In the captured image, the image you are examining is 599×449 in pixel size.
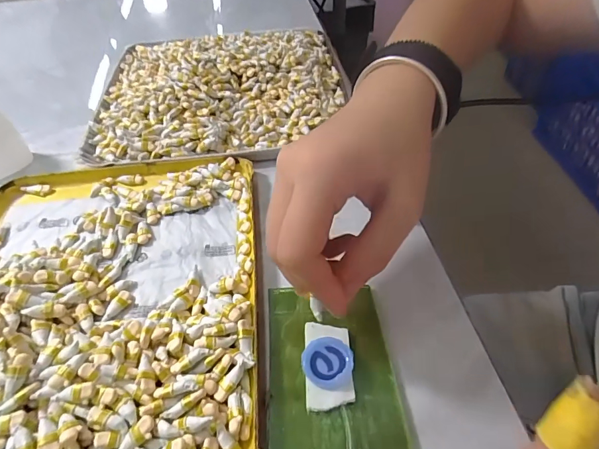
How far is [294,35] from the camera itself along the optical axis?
460 millimetres

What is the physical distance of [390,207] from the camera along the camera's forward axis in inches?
7.51

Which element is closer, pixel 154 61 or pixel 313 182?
pixel 313 182

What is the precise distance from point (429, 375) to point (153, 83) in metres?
0.351

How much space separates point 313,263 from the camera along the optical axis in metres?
0.173

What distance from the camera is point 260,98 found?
1.296ft

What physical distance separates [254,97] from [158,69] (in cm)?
11.2

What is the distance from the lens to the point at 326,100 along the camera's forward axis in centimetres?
37.6

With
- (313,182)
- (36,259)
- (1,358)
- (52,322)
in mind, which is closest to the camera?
(313,182)

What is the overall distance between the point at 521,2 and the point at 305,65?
0.194 m

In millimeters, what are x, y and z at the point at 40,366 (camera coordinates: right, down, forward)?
(-132, 72, 207)

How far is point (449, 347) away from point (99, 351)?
0.190m

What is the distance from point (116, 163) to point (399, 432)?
0.283 metres

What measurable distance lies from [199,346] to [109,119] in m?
0.249

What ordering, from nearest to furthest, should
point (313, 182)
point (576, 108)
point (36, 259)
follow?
point (313, 182), point (36, 259), point (576, 108)

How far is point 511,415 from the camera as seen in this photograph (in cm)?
19.8

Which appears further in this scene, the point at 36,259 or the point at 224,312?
the point at 36,259

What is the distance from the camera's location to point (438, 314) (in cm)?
24.3

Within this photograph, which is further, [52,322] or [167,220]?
[167,220]

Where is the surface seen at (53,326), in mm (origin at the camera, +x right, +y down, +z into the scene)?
(-139, 57, 229)

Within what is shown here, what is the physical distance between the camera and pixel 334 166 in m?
0.172

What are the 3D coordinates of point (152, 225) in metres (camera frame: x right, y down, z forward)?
(-0.108, 0.001, 0.297)

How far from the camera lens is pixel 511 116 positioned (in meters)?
1.290
